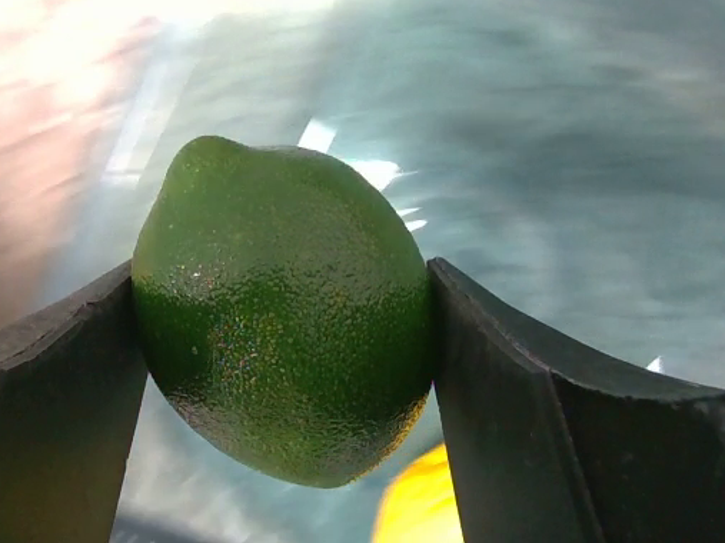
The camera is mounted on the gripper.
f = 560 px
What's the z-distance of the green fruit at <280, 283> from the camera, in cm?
10.2
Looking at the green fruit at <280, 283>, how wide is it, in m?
0.068
